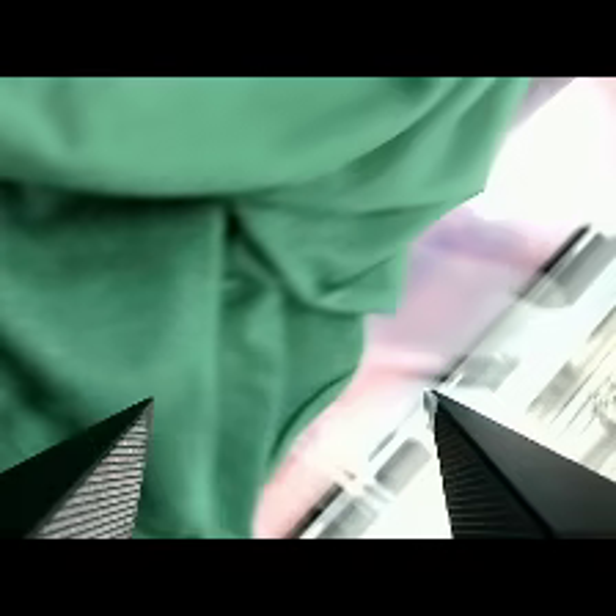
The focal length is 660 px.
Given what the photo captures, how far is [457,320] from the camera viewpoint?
0.406m

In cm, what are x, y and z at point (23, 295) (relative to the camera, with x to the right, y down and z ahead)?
(-9.1, -0.8, 22.9)

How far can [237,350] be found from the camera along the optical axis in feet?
0.987

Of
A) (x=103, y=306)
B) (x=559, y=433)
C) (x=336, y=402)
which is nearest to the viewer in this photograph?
(x=103, y=306)

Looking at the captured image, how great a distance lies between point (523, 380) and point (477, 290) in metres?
0.106

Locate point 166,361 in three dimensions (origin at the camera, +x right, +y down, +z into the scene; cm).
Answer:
(-4.9, 1.8, 27.1)

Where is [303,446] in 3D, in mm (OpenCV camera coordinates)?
(9, 69, 355)

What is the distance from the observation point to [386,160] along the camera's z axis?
1.031 ft

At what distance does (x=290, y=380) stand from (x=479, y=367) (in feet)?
0.547

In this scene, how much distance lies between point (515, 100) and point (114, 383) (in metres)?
0.267

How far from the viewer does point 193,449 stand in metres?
0.298

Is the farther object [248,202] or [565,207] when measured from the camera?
[565,207]

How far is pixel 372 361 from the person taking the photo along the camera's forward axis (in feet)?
1.209

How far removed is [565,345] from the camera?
0.500m

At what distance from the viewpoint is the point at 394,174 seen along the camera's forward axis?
0.318 metres

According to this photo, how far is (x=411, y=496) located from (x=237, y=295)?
0.210m

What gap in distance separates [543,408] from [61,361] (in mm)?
390

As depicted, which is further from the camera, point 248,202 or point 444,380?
point 444,380

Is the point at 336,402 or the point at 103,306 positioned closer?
the point at 103,306

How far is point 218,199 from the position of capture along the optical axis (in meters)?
0.267

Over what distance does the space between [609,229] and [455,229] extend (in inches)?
7.53

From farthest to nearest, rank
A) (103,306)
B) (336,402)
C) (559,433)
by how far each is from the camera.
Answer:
1. (559,433)
2. (336,402)
3. (103,306)

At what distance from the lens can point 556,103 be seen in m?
0.399
